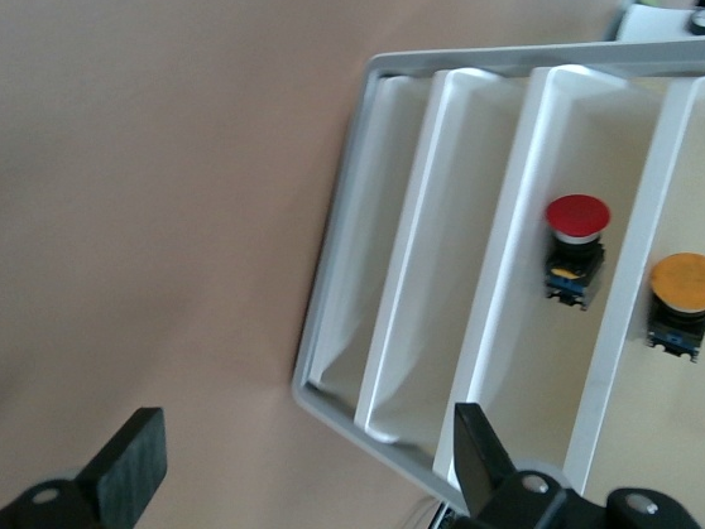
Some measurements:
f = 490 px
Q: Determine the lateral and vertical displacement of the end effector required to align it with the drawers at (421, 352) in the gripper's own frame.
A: right 6.6 cm / down 4.1 cm
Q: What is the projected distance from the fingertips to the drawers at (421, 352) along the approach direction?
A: 18.3 cm
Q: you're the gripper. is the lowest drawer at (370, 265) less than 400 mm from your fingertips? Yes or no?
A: yes
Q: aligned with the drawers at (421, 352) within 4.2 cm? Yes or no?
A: no
